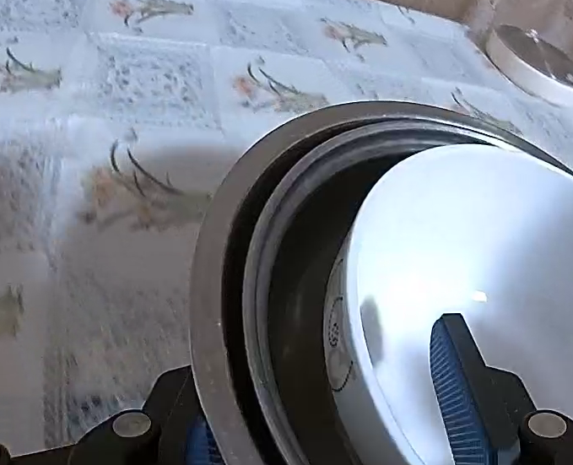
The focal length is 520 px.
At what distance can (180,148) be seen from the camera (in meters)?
0.316

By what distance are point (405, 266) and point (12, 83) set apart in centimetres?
29.8

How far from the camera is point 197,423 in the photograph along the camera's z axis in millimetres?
86

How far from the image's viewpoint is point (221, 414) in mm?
88

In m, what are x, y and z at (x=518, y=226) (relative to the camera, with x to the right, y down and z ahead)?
(0.069, -0.001, 0.145)

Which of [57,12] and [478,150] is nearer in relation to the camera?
[478,150]

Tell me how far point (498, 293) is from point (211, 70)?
0.297 m

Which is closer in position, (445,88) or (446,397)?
(446,397)

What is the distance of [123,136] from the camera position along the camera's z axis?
0.307 m

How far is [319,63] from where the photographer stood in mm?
433

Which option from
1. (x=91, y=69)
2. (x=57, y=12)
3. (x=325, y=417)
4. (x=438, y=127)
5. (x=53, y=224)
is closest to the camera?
(x=325, y=417)

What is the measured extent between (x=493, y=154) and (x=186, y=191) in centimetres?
19.7

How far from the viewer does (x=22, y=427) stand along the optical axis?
0.598ft

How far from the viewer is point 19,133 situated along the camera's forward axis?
0.928 feet

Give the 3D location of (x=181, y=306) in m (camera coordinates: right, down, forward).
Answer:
(-0.050, 0.036, 0.244)

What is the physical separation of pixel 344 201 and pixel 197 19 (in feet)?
1.158

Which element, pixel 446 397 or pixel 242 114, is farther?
pixel 242 114

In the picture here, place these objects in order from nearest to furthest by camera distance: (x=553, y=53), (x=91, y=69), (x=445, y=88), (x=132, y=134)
(x=132, y=134), (x=91, y=69), (x=445, y=88), (x=553, y=53)

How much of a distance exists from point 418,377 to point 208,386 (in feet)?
0.238

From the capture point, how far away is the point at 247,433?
0.287 feet

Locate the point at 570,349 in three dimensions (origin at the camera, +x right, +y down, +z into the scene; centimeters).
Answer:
(9.1, 4.0, 14.8)

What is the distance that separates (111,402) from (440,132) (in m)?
0.167

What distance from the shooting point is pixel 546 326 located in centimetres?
15.1
